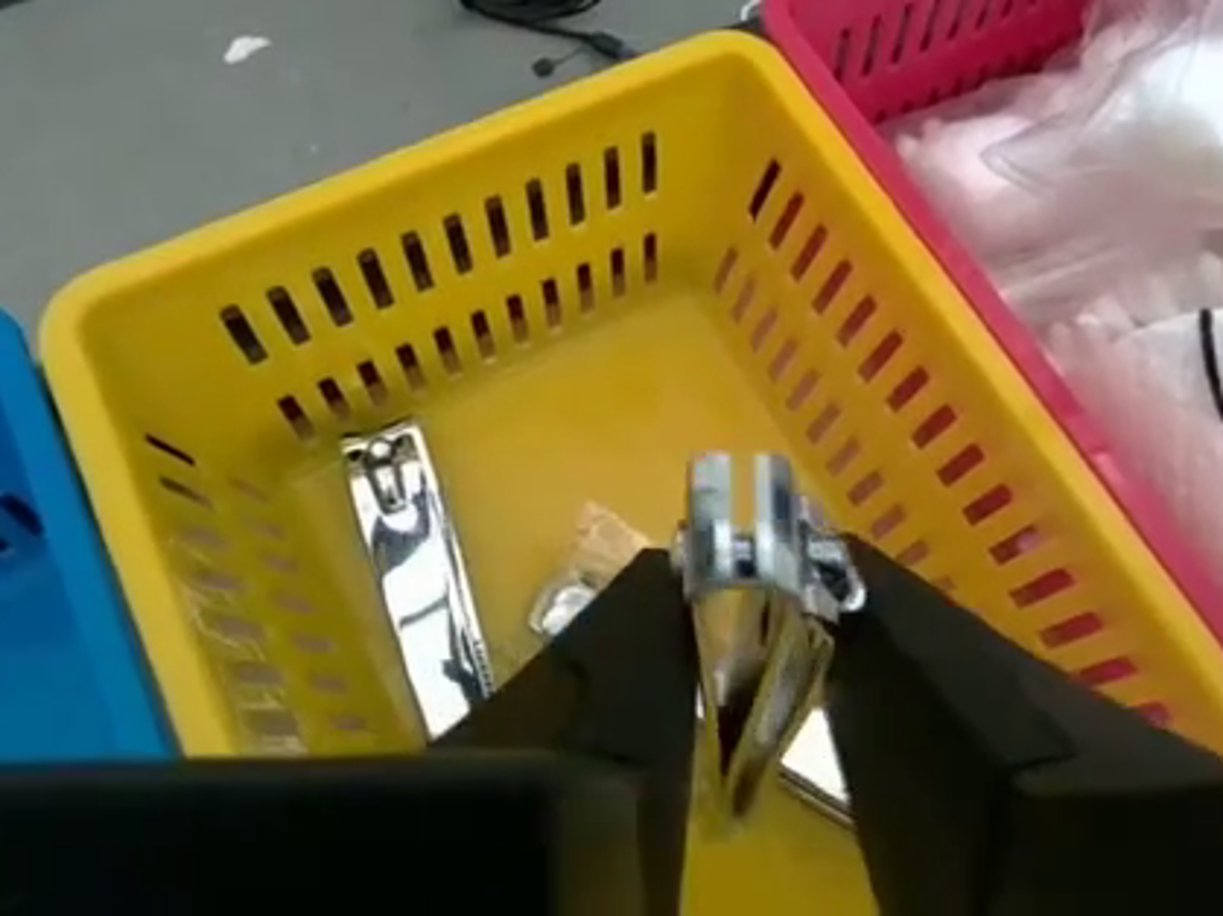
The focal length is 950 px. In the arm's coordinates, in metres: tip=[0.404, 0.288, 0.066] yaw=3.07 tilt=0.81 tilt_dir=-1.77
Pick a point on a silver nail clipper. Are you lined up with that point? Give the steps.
Silver nail clipper: pixel (742, 581)
Going straight down, the gripper lands at: (754, 565)
Gap right in the image ≈ -0.006 m
Gap up in the image ≈ -0.007 m
Image right, in the arm's axes = (cos(yaw), sin(yaw)) = (cos(3.07), sin(3.07)) = (-0.997, 0.072)
Image up, in the arm's axes = (-sin(yaw), cos(yaw)) = (-0.072, -0.997)
Move = gap right * image right + gap up * image up = -0.006 * (-0.997, 0.072) + (-0.007) * (-0.072, -0.997) = (0.006, 0.007) m
Goal = tip + move = (0.404, 0.288) + (0.006, 0.007) = (0.410, 0.295) m
Length of the move = sqrt(0.006^2 + 0.007^2) = 0.009 m
Lined up (within 0.02 m)? 0.009 < 0.02, so yes
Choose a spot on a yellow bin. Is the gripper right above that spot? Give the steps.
Yellow bin: pixel (310, 304)
Going straight down, the gripper lands at: (754, 565)
Gap right in the image ≈ -0.062 m
Gap up in the image ≈ 0.046 m
Image right, in the arm's axes = (cos(yaw), sin(yaw)) = (cos(3.07), sin(3.07)) = (-0.997, 0.072)
Image up, in the arm's axes = (-sin(yaw), cos(yaw)) = (-0.072, -0.997)
Move = gap right * image right + gap up * image up = -0.062 * (-0.997, 0.072) + 0.046 * (-0.072, -0.997) = (0.059, -0.050) m
Goal = tip + move = (0.404, 0.288) + (0.059, -0.050) = (0.463, 0.238) m
Length of the move = sqrt(0.059^2 + (-0.050)^2) = 0.077 m
Lined up (within 0.02 m)? 0.077 >= 0.02, so no
